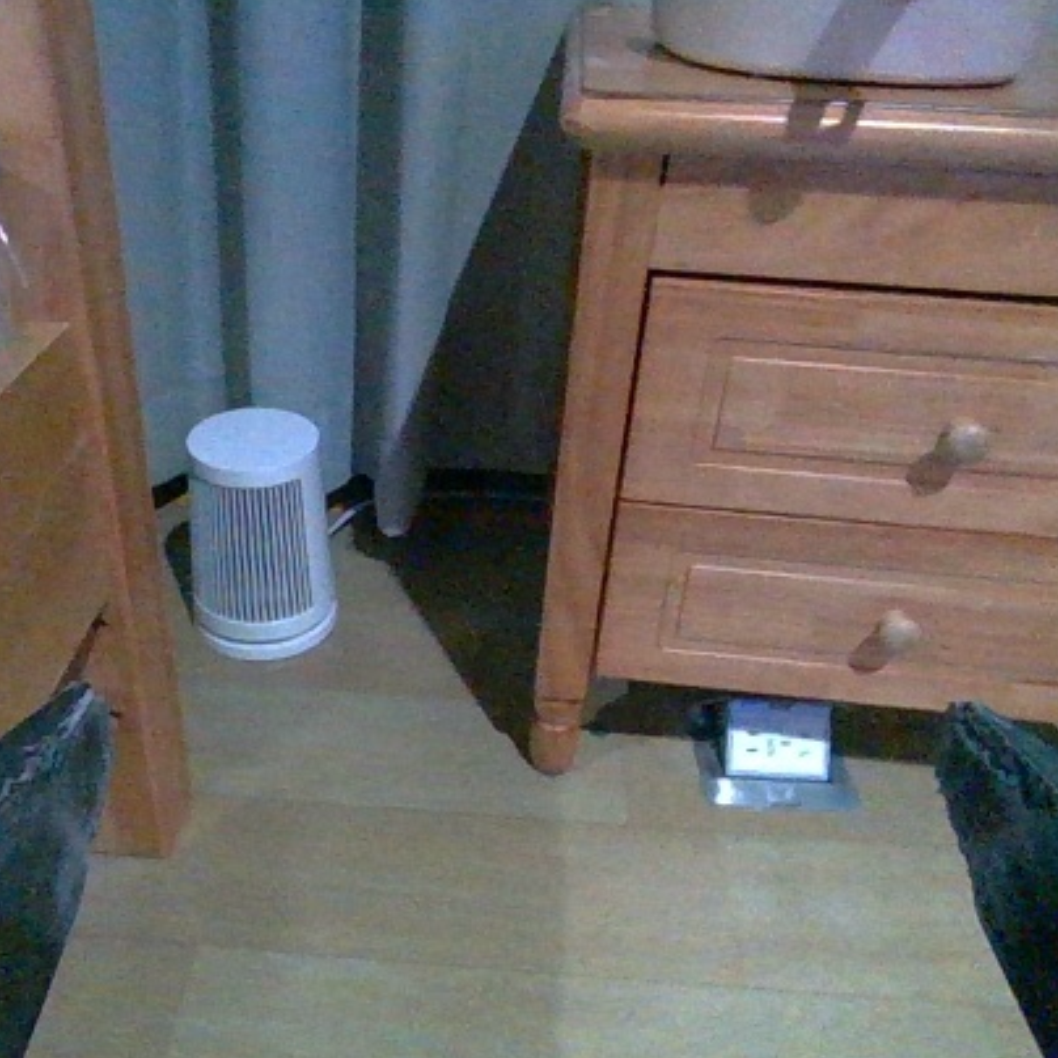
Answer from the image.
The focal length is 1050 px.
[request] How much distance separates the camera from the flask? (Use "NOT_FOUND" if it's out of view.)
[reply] NOT_FOUND
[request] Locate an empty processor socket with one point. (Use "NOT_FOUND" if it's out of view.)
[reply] NOT_FOUND
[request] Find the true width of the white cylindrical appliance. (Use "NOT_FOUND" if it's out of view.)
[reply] 11.8 cm.
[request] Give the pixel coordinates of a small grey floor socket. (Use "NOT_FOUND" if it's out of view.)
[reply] [779, 747]
